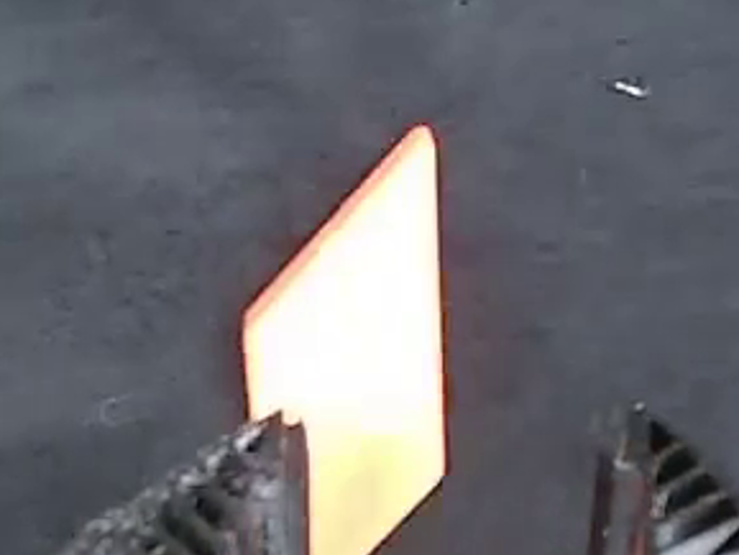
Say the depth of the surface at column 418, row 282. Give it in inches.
About 6.5 inches from the camera.
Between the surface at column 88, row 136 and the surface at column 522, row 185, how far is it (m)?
Just about 0.059 metres.
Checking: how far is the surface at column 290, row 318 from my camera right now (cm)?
Estimated at 16.4 centimetres.
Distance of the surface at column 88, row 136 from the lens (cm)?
The camera is 15.2 centimetres from the surface at column 88, row 136.
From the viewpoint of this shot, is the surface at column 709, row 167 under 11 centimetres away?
No
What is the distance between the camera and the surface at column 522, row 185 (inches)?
Roughly 6.4 inches from the viewpoint.
